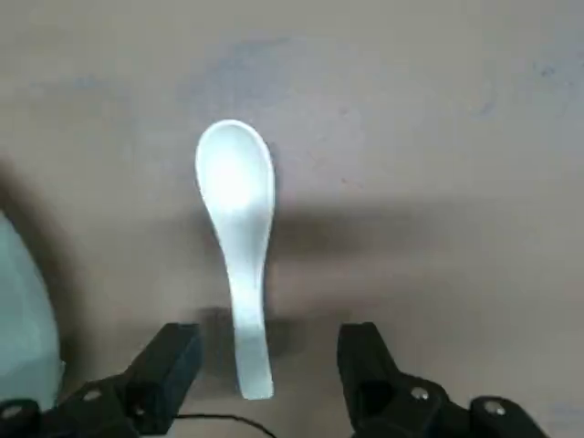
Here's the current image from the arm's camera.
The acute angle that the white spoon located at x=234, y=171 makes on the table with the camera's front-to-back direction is 9 degrees.
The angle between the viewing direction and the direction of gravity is 6 degrees.
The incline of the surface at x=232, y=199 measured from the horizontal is 2 degrees.
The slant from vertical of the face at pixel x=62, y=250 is 90 degrees.
